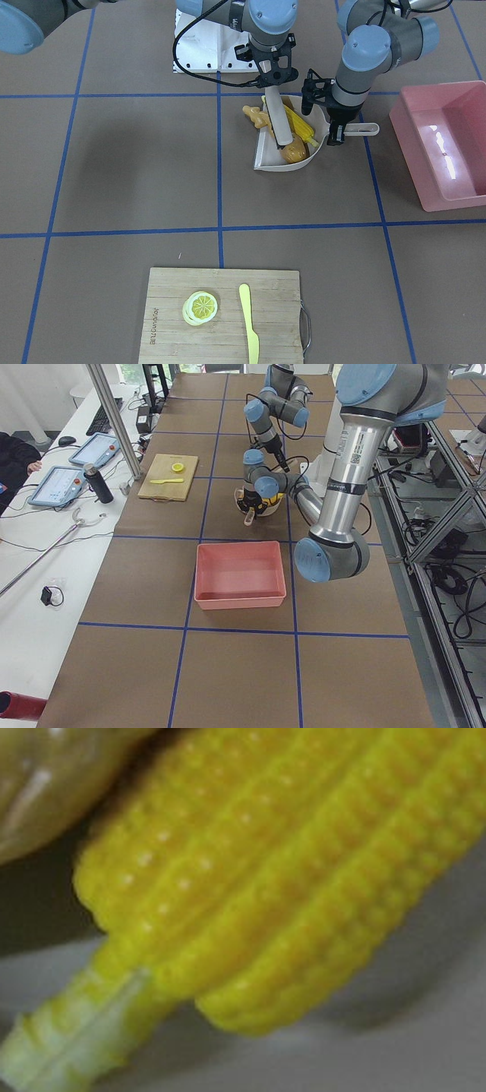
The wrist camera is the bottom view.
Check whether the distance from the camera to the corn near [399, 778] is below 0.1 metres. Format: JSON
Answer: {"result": false}
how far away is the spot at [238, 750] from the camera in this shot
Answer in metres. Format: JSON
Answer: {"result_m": 0.130}
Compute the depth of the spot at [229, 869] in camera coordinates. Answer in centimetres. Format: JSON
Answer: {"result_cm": 12.8}
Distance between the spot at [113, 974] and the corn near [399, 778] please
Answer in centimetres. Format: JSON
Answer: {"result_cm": 5.5}
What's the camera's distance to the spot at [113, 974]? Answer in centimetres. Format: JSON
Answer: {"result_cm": 13.6}
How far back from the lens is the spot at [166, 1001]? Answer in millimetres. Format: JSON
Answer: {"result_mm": 137}
